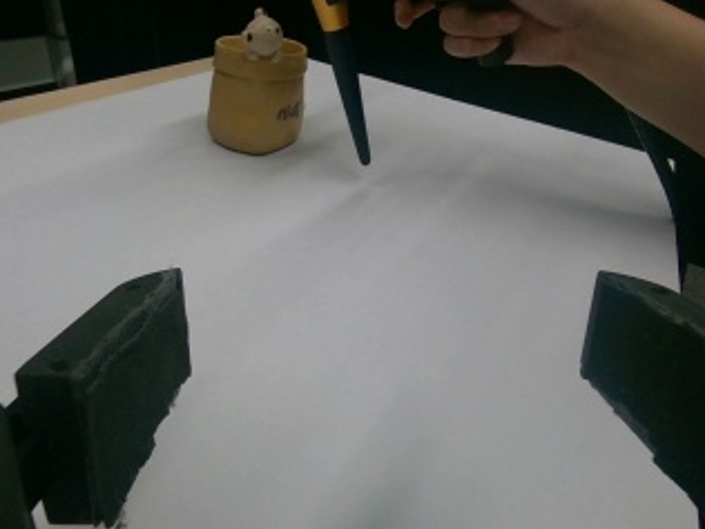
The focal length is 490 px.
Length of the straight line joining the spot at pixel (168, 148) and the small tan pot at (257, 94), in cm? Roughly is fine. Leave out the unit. 8
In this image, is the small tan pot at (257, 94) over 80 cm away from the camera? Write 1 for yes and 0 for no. 0
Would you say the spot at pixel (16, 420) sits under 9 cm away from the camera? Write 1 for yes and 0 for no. 1
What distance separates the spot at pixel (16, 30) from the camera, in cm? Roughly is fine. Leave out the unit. 135
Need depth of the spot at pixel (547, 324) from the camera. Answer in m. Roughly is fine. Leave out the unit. 0.28
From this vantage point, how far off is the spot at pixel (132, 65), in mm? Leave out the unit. 1283
